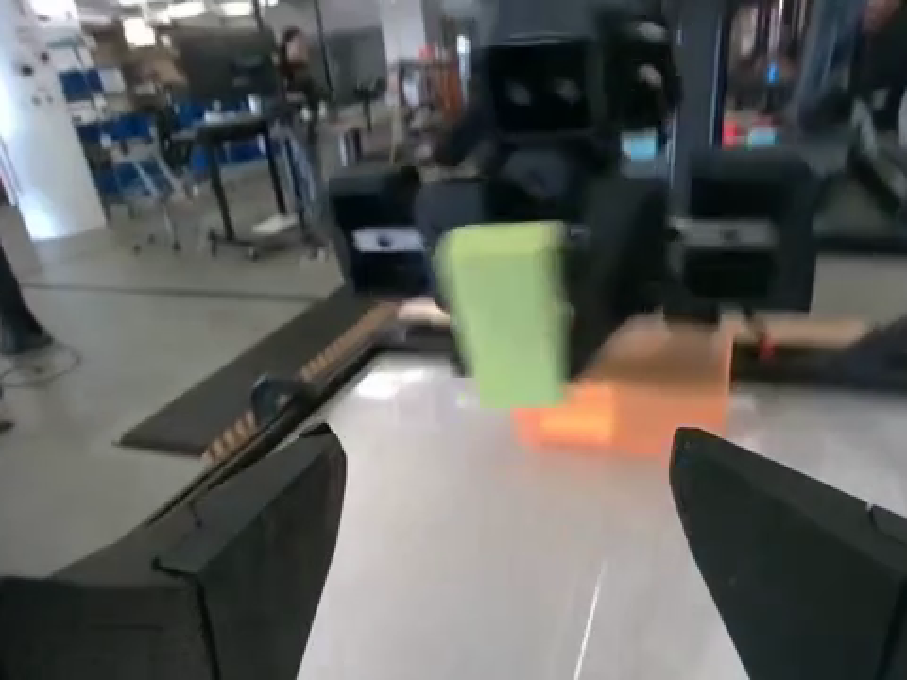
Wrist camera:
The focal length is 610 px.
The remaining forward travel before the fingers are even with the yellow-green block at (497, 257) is 72 mm.
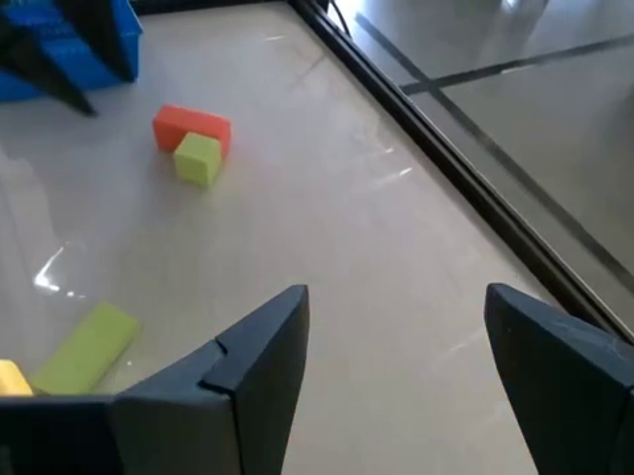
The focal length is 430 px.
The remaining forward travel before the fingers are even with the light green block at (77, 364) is 120 mm.
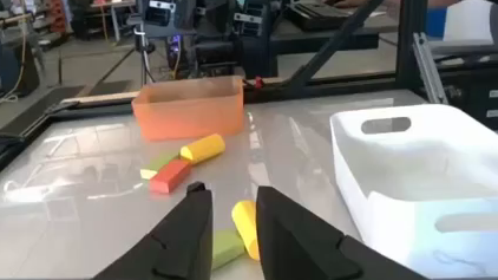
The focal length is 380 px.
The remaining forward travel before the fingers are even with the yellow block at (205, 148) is 355 mm.
